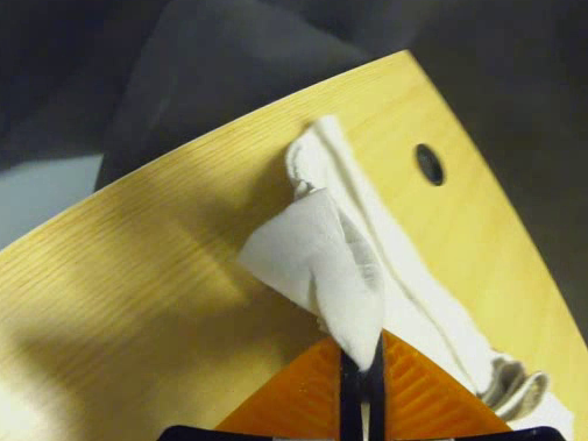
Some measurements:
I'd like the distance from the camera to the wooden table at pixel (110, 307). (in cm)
approx. 19.7cm
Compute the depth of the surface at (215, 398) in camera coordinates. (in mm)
approx. 204mm
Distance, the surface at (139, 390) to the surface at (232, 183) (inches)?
approx. 6.9in
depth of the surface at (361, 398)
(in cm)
approx. 10.6cm
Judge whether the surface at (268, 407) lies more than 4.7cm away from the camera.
yes
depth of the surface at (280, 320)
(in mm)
approx. 249mm
